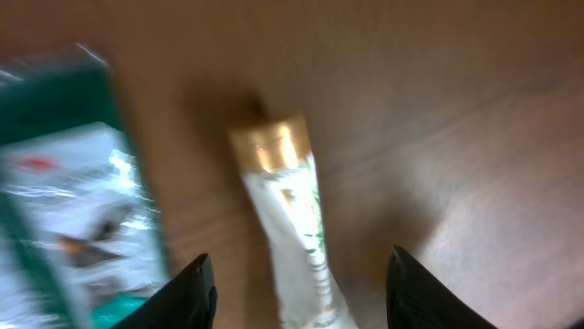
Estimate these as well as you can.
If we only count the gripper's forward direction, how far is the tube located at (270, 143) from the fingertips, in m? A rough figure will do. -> About 0.09 meters along the axis.
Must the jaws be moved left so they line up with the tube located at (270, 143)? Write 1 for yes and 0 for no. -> 1
